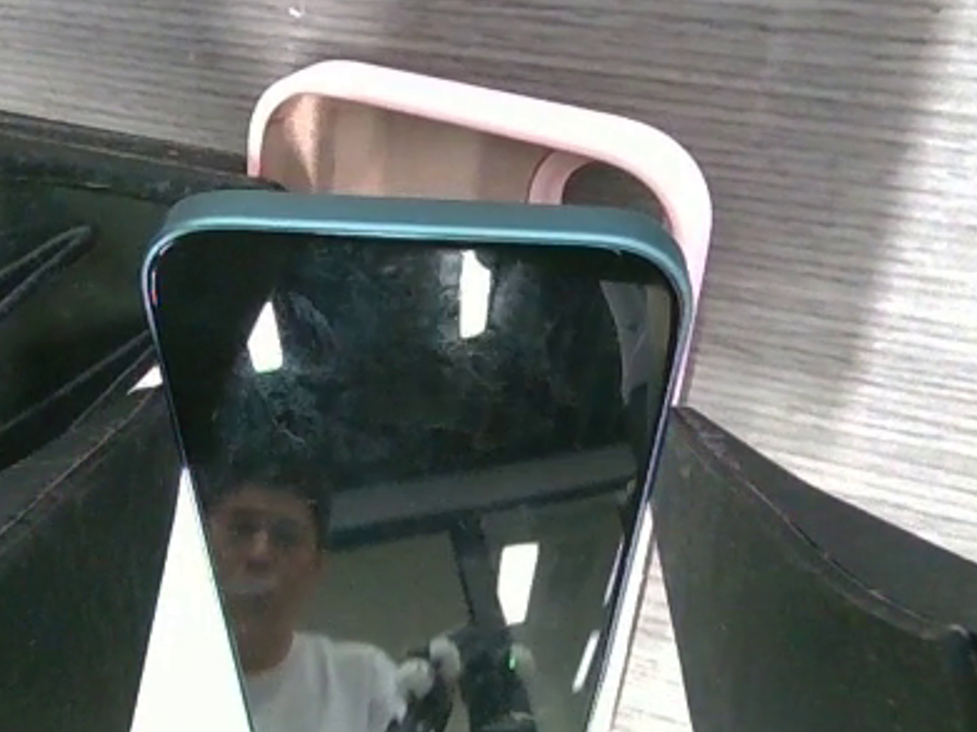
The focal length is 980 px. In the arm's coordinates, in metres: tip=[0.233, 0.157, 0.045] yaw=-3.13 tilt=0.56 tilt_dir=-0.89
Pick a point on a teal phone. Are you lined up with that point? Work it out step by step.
Teal phone: at (416, 485)
Where the gripper would land: (412, 426)
Error right in the image ≈ 0.004 m
Error up in the image ≈ -0.004 m
Image right, in the arm's axes = (cos(yaw), sin(yaw)) = (cos(-3.13), sin(-3.13)) = (-1.000, -0.012)
Image up, in the arm's axes = (-sin(yaw), cos(yaw)) = (0.012, -1.000)
Move = error right * image right + error up * image up = 0.004 * (-1.000, -0.012) + (-0.004) * (0.012, -1.000) = (-0.004, 0.004) m
New position = tip + move = (0.233, 0.157) + (-0.004, 0.004) = (0.229, 0.161) m
Distance to move = sqrt((-0.004)^2 + 0.004^2) = 0.006 m
Lined up (within 0.02 m)? 0.006 < 0.02, so yes
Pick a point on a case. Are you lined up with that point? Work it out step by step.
Case: at (478, 123)
Where the gripper would land: (412, 426)
Error right in the image ≈ 0.000 m
Error up in the image ≈ 0.041 m
Image right, in the arm's axes = (cos(yaw), sin(yaw)) = (cos(-3.13), sin(-3.13)) = (-1.000, -0.012)
Image up, in the arm's axes = (-sin(yaw), cos(yaw)) = (0.012, -1.000)
Move = error right * image right + error up * image up = 0.000 * (-1.000, -0.012) + 0.041 * (0.012, -1.000) = (0.000, -0.041) m
New position = tip + move = (0.233, 0.157) + (0.000, -0.041) = (0.233, 0.116) m
Distance to move = sqrt(0.000^2 + (-0.041)^2) = 0.041 m
Lined up (within 0.02 m)? 0.041 >= 0.02, so no
